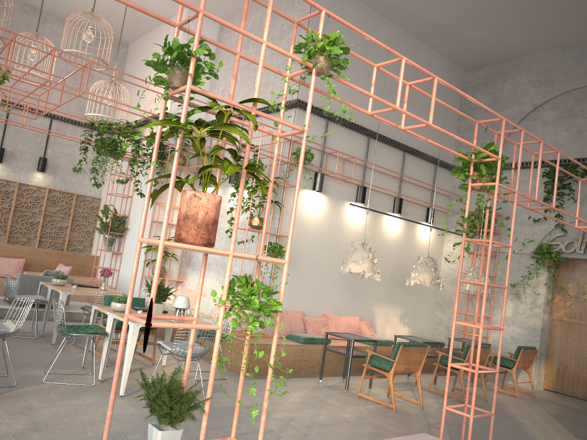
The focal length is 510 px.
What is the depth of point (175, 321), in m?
6.288
